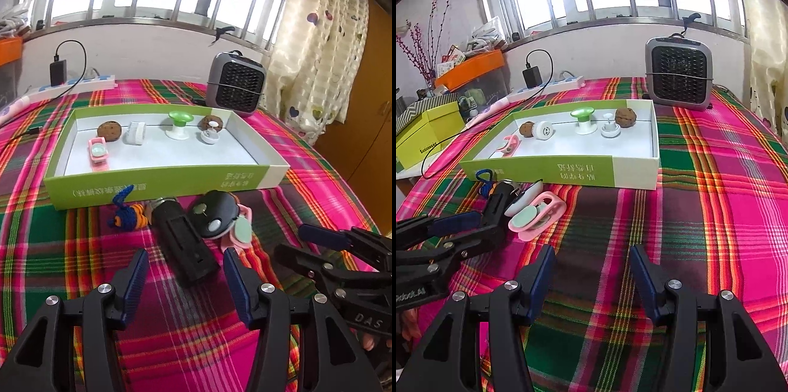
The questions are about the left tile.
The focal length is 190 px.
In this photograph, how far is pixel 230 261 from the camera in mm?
100

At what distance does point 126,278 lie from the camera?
8.0 centimetres

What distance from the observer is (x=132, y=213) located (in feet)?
0.426

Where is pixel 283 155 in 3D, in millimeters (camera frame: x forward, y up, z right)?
(293, 71, 152)

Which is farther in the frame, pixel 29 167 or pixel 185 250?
pixel 29 167

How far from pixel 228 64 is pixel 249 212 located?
0.292 metres

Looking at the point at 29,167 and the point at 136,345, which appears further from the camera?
the point at 29,167

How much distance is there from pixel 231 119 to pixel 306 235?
212 millimetres

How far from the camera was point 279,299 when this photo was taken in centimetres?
6.6

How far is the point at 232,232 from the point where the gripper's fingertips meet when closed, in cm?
3.7

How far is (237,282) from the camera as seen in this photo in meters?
0.083

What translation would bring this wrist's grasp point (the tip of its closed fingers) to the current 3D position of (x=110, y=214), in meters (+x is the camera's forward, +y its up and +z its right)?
(0.011, 0.026, -0.062)

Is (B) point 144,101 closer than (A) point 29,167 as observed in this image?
No

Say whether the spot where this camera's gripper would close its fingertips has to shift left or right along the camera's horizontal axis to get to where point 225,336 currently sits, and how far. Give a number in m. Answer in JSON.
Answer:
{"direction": "right", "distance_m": 0.029}

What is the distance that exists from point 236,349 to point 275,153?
0.206 metres

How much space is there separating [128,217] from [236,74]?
0.325 m

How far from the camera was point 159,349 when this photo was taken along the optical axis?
0.082 metres

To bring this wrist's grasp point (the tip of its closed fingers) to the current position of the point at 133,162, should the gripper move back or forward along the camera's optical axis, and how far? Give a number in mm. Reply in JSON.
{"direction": "forward", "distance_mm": 60}

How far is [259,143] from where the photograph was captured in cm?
23.5

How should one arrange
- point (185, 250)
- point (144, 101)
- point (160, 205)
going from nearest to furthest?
point (185, 250)
point (160, 205)
point (144, 101)

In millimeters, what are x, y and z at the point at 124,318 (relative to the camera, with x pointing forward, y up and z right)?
(60, -50, -29)

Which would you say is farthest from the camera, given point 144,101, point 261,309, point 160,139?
point 144,101

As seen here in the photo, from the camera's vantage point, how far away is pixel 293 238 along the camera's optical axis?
169 millimetres

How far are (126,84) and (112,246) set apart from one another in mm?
468

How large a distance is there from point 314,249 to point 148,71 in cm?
65.5

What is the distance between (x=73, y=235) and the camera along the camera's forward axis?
0.119m

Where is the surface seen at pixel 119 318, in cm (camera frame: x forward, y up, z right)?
(5.9, -4.9, -3.1)
